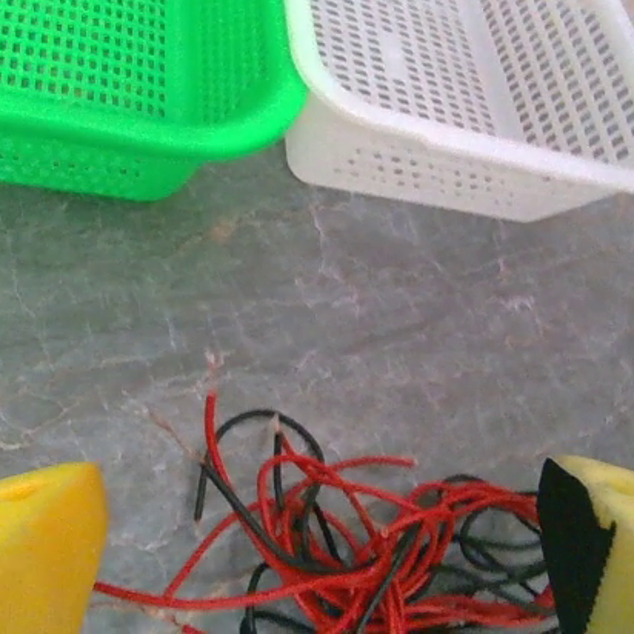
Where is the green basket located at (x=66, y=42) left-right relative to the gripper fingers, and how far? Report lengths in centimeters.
14.6 to the left

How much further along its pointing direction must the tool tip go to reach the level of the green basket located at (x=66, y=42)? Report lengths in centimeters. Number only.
29.6

